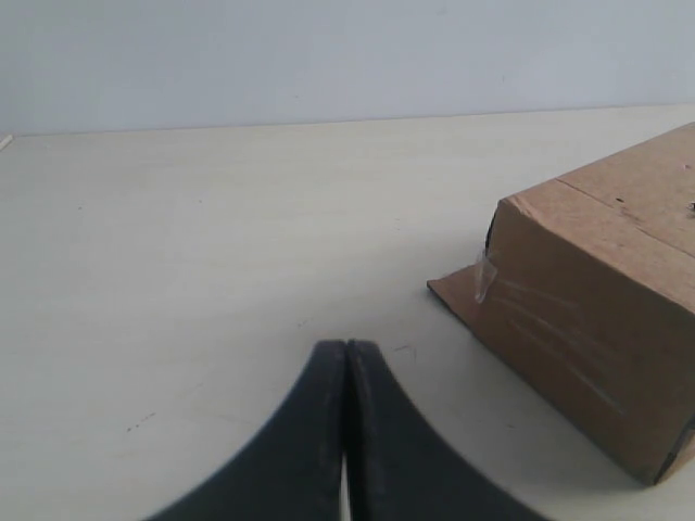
**Distance between the spot at pixel (x=526, y=348) and the counter seen at (x=218, y=238) please
(Unit: cm) A rough figure will do. Just the number.**
26

**What's the depth of the spot at pixel (x=419, y=62) in this frame, in cm? A rough figure will do. Just the number.**
62

**Not the pixel distance, the real one: how far is the spot at pixel (x=290, y=228) from the spot at pixel (x=227, y=236), in cm? A rough figure will do. Just the number.**
5

**hey which is further back, the spot at pixel (x=687, y=226) or the counter seen at (x=218, y=238)**
counter seen at (x=218, y=238)

